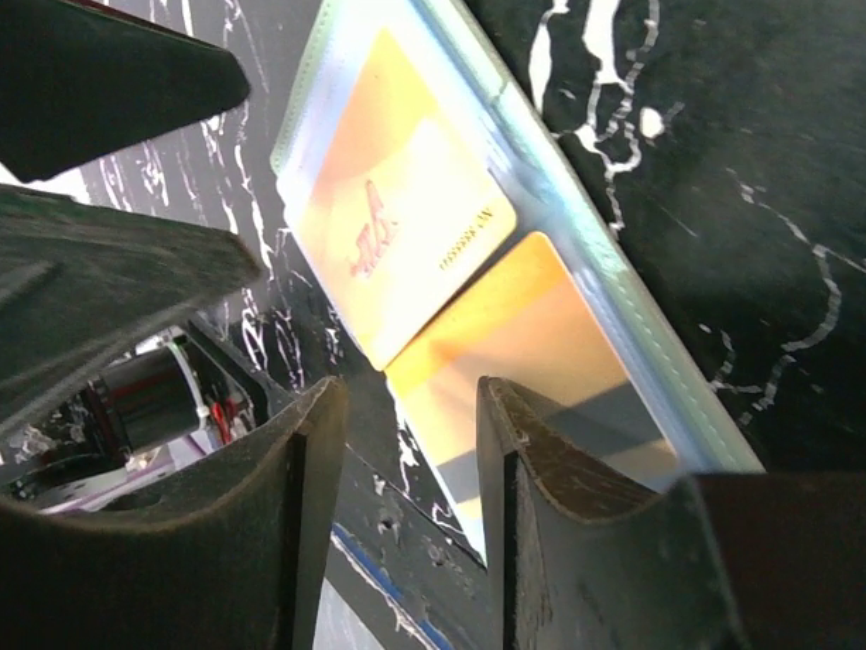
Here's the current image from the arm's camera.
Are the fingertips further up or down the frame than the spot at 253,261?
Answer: The fingertips are further down in the frame.
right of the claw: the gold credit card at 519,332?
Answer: yes
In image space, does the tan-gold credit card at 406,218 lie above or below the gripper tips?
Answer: In the picture, the tan-gold credit card at 406,218 is above the gripper tips.
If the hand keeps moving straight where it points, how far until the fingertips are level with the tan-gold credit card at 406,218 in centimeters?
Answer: Looks like 3.3 cm.
